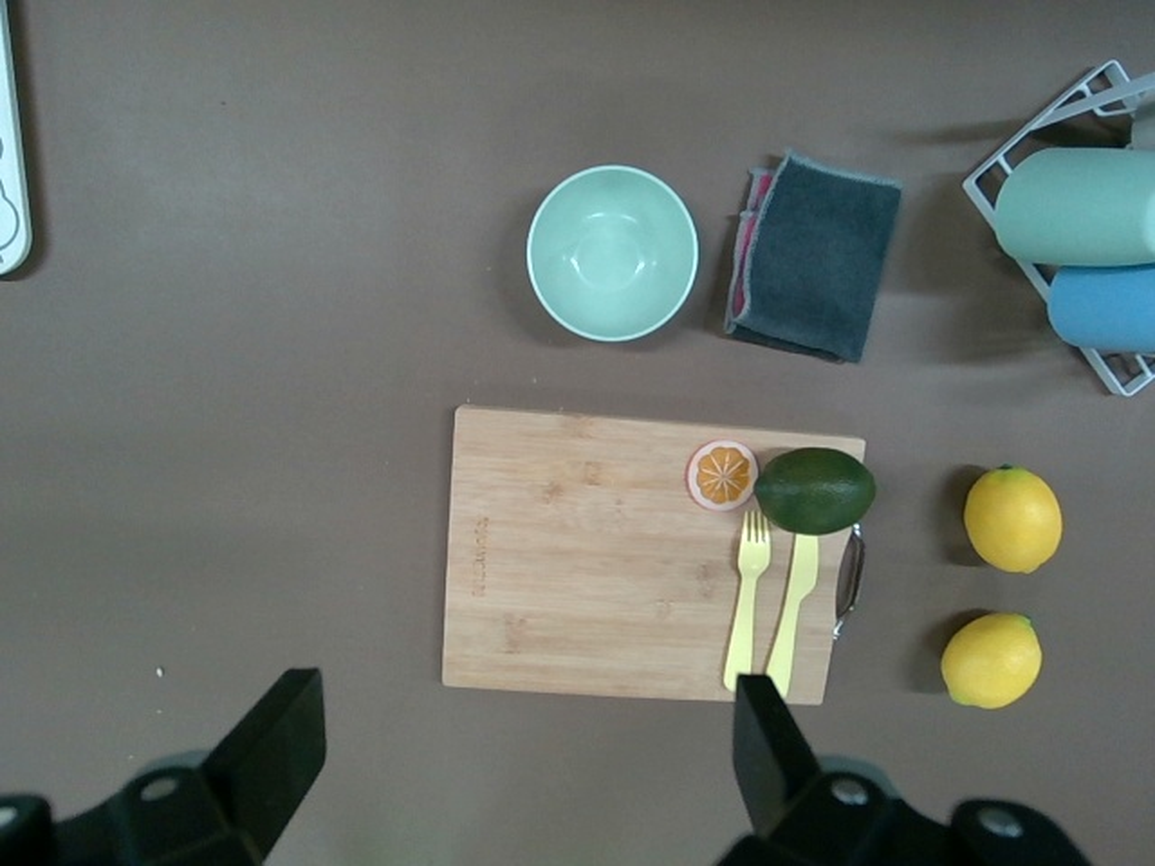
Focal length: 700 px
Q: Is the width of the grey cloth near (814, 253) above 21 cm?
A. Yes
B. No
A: B
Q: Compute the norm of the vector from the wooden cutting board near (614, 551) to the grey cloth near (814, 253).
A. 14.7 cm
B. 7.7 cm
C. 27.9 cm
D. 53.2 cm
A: C
